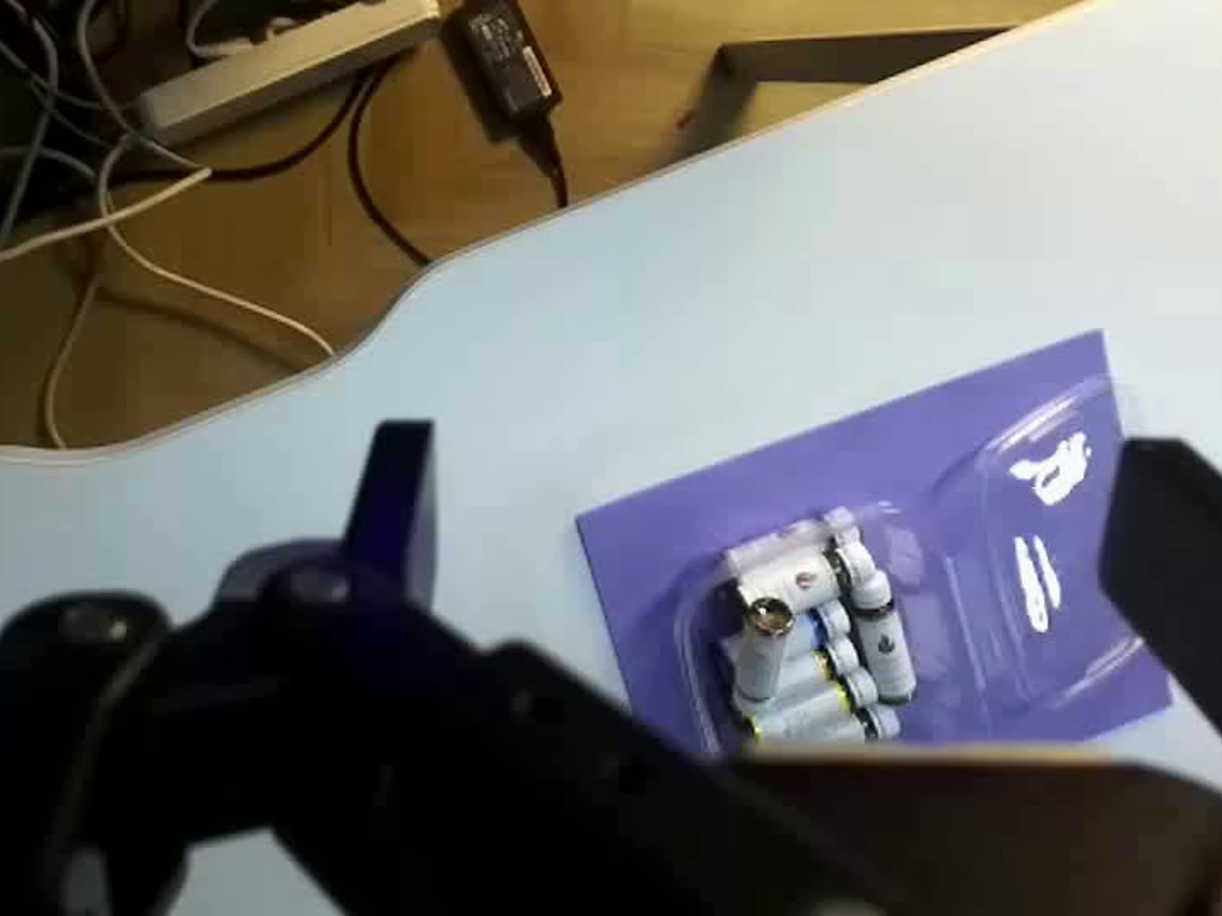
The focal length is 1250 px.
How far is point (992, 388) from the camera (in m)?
0.72
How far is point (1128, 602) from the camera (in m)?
0.15
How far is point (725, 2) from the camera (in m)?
1.41
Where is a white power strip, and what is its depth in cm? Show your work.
Pixel: (236, 86)
Edge pixels: (146, 124), (436, 1)
Size in pixels = √((436 − 146)² + (124 − 1)²) = 315 px
True size ≈ 30.6 cm
Depth = focal length × true size ÷ size in pixels = 1250 × 30.6 ÷ 315 = 121.4 cm
